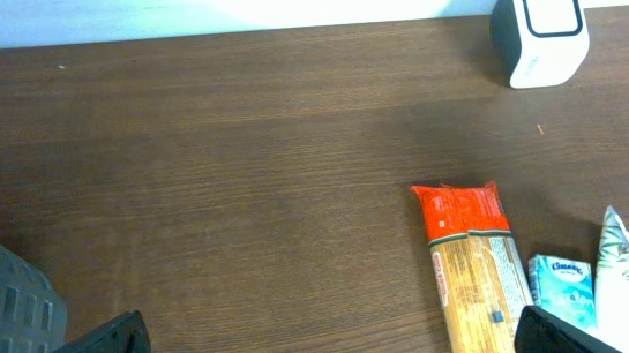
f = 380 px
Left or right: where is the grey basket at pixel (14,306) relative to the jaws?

left

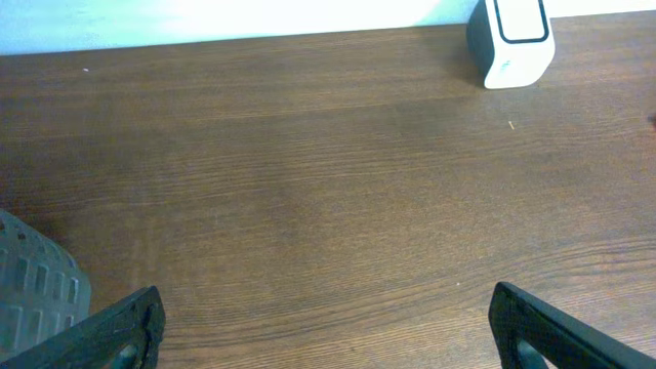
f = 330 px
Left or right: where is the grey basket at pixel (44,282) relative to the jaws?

left

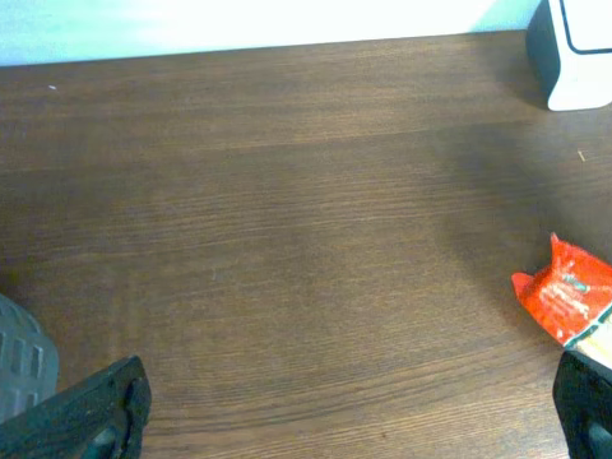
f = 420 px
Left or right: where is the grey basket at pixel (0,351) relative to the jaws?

left

